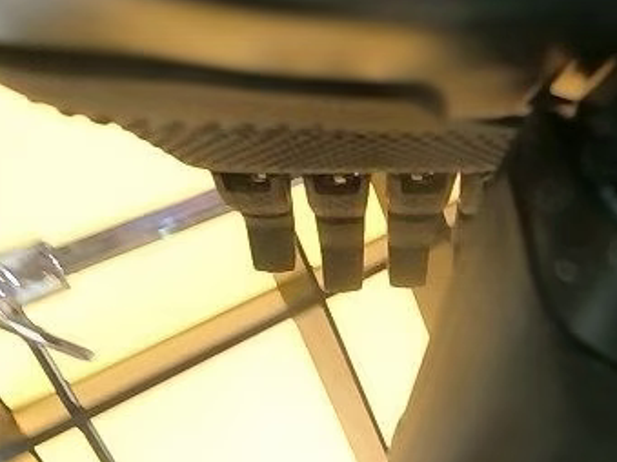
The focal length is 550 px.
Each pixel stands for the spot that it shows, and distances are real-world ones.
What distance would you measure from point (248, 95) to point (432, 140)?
0.086 feet

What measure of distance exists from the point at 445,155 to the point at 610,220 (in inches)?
1.55

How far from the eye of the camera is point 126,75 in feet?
0.213

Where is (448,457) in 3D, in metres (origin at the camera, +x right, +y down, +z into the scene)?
(0.016, 0.026, 0.058)

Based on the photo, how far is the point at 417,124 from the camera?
0.228 feet

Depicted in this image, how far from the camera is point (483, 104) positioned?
6.0 centimetres

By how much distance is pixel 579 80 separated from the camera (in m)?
0.054

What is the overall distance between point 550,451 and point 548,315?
0.015m

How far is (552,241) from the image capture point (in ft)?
0.158

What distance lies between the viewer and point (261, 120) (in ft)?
0.245

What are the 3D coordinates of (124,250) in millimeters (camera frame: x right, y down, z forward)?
(-143, 19, 478)

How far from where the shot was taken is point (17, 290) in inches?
16.05

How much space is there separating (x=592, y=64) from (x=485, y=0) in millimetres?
13

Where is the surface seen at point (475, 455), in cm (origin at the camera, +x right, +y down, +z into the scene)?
(1.8, 2.4, 5.5)

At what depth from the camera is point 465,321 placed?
5.8cm

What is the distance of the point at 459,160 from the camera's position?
8.2 cm

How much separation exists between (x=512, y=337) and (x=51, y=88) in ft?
0.181
